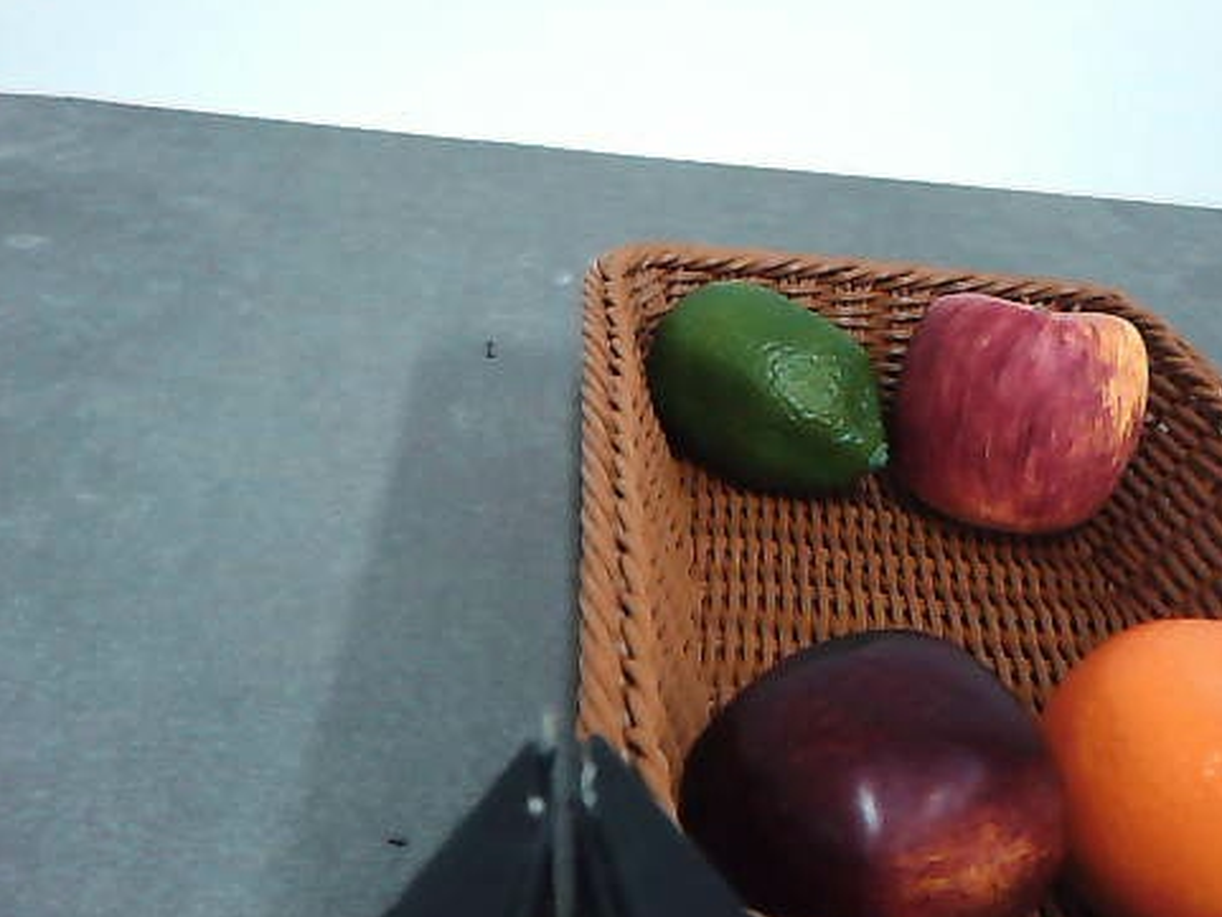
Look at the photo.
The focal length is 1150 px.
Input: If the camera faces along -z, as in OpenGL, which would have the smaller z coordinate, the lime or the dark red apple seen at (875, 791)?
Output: the lime
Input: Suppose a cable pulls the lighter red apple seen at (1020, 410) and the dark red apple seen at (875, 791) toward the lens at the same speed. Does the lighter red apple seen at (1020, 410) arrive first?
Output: no
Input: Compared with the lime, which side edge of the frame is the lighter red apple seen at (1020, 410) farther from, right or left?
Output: left
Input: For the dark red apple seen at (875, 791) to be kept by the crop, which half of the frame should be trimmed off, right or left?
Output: left
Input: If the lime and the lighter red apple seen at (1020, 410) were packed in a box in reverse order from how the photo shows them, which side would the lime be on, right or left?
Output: right
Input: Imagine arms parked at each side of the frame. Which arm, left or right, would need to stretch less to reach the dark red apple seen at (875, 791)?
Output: right
